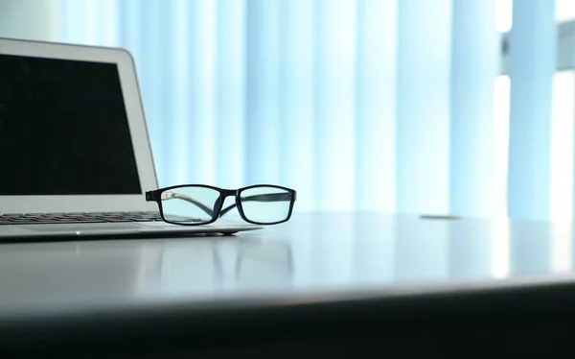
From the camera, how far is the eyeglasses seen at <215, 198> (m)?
Its depth is about 0.862 m.
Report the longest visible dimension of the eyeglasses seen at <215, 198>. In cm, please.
13.8 cm, roughly.
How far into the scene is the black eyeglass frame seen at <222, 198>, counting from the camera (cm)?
Roughly 85.1 cm.
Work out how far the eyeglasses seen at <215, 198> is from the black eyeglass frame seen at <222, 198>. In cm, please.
1.3 cm or so.
